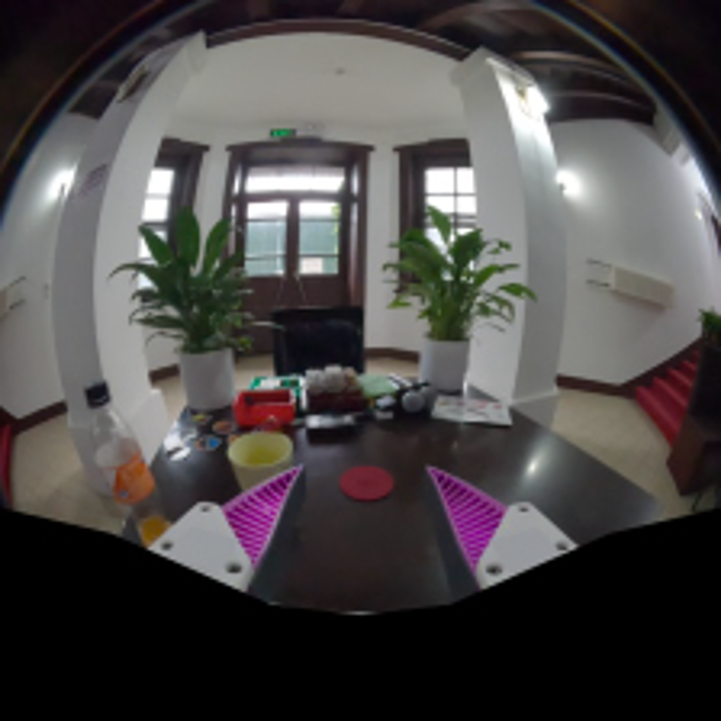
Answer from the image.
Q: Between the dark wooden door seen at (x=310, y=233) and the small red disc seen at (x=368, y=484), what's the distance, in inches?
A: about 148.4 inches
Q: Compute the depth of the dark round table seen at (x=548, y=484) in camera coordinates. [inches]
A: about 15.1 inches
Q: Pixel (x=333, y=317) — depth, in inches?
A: about 52.2 inches
